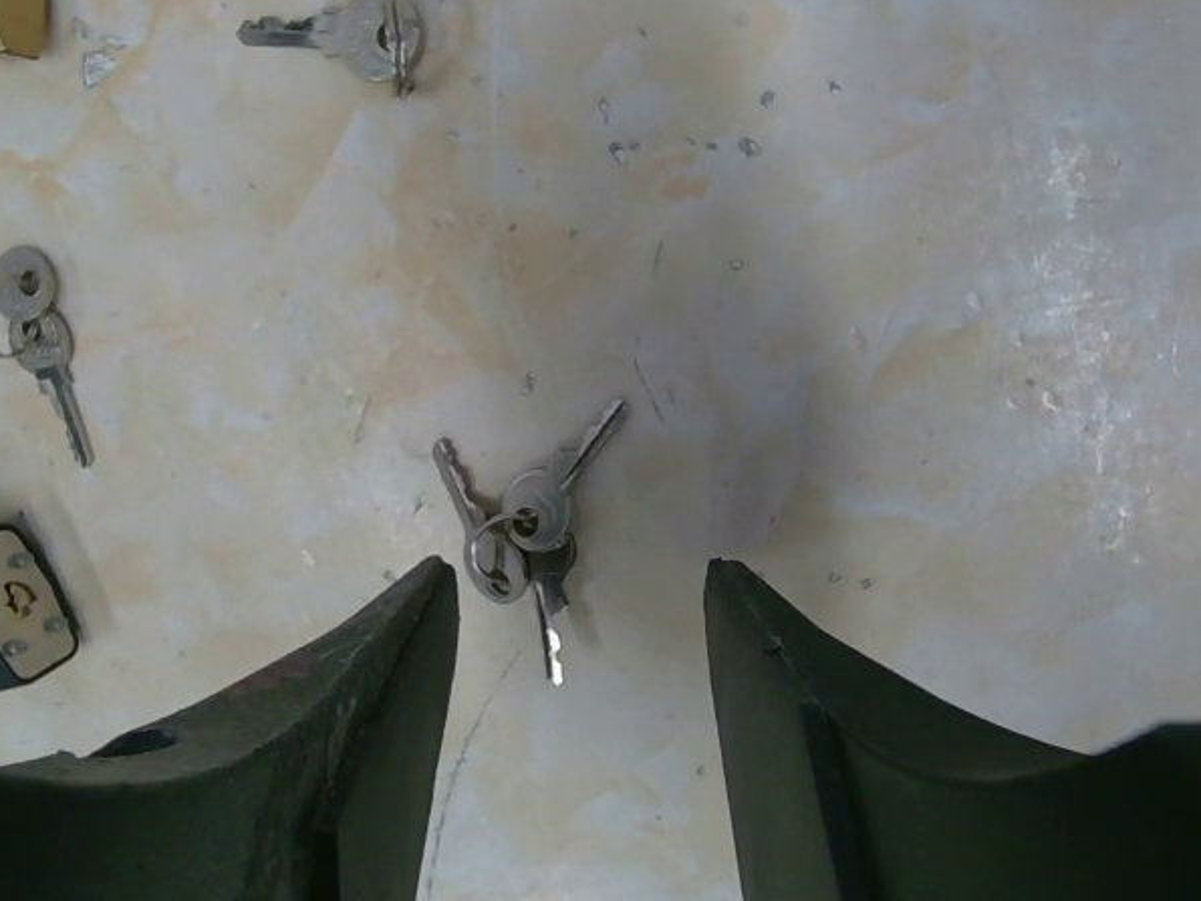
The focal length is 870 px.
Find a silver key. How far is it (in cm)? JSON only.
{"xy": [45, 357], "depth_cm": 17.9}
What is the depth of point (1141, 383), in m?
0.13
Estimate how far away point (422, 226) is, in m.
0.15
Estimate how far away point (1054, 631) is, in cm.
14.6
